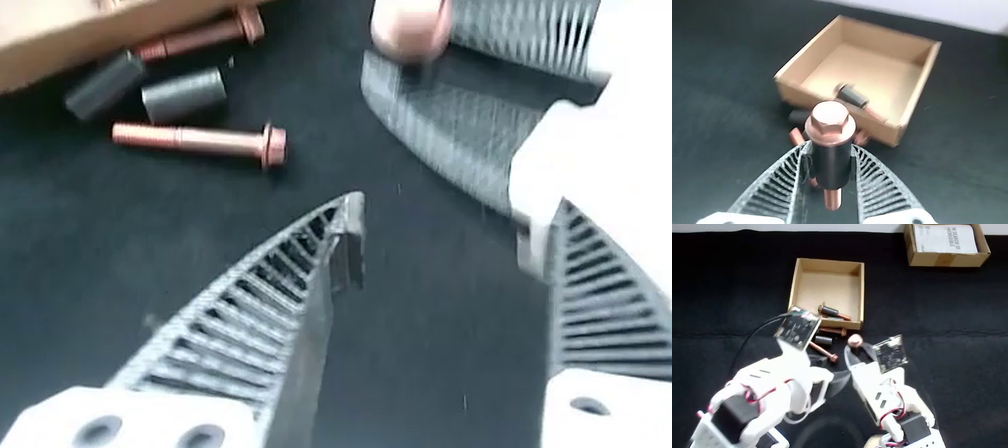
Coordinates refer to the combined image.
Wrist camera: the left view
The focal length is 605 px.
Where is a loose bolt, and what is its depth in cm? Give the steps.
Position in the image: (199, 141)
Opposite edges: (114, 143), (284, 146)
Size in pixels = sqrt((284 - 114)**2 + (146 - 143)**2) = 170 px
Actual size ~ 8.4 cm
Distance from the camera = focal length * actual size / size in pixels = 605 * 8.4 / 170 = 29.9 cm
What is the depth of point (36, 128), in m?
0.301
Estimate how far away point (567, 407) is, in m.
0.077
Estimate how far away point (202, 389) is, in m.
0.085
